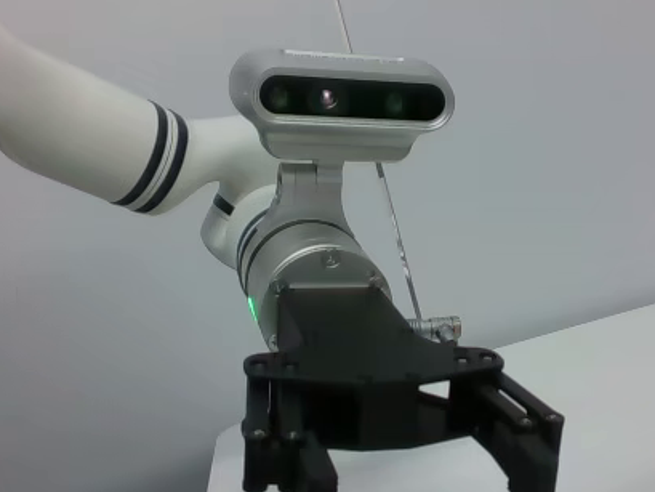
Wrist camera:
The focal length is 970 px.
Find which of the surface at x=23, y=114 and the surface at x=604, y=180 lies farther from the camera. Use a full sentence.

When the surface at x=23, y=114 and the surface at x=604, y=180 are compared by camera distance, the farther is the surface at x=604, y=180.

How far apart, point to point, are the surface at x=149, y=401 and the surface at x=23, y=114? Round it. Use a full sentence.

The Euclidean distance from the surface at x=149, y=401 to the surface at x=23, y=114 measures 0.41 meters.

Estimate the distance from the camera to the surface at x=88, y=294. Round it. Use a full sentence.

The distance from the camera to the surface at x=88, y=294 is 0.84 meters.

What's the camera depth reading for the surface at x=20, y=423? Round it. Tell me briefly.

The depth at the surface at x=20, y=423 is 0.85 meters.

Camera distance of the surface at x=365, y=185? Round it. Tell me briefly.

The surface at x=365, y=185 sits 0.83 meters from the camera.

